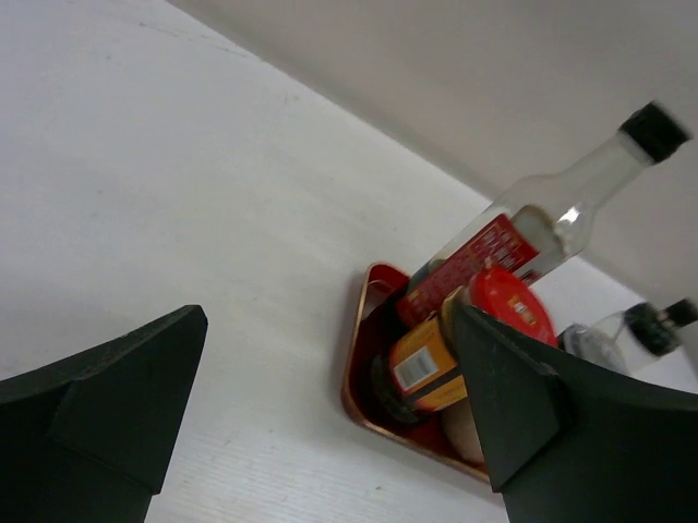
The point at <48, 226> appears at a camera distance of 27.7 cm.
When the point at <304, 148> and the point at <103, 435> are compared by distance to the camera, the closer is the point at <103, 435>.
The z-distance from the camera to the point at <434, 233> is 53.0 cm.
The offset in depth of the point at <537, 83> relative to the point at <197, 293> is 26.9 cm.
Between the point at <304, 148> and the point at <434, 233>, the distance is 18.9 cm.
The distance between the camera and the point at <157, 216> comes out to 32.7 cm.
